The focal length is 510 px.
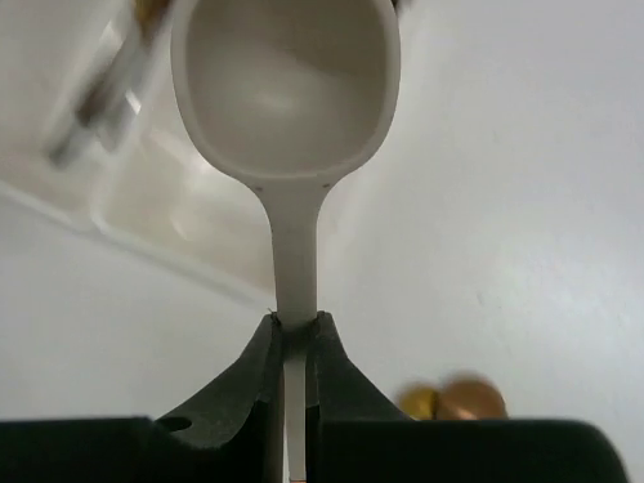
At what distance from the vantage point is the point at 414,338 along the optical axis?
1.207 ft

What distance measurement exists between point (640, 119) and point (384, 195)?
0.624ft

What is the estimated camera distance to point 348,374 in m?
0.10

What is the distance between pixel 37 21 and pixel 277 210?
38.6 cm

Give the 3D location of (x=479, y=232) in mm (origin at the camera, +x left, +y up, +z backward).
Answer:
(-115, 6, -371)

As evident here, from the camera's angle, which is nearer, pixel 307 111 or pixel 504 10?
pixel 307 111

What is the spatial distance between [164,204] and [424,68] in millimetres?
224

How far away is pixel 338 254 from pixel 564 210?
0.17 meters

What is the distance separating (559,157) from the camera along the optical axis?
14.56 inches

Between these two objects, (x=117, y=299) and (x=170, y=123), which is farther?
(x=117, y=299)

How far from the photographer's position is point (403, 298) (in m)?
0.37

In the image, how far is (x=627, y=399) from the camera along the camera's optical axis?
0.34 metres

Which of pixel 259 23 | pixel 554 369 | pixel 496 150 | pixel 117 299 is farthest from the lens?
pixel 117 299

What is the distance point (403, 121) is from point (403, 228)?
0.268ft

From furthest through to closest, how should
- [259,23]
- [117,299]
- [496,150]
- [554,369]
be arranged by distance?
1. [117,299]
2. [496,150]
3. [554,369]
4. [259,23]

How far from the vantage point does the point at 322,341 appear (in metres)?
0.11

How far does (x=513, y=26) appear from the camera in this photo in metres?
0.39

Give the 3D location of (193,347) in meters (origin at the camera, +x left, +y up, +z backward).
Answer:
(0.099, -0.081, -0.389)

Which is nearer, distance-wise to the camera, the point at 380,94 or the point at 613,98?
the point at 380,94

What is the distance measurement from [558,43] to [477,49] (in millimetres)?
59

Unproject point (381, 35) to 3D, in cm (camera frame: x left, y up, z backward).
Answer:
(-1.3, 4.3, -10.9)

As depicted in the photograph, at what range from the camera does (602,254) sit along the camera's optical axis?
1.174 ft

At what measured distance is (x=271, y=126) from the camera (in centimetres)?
11.7
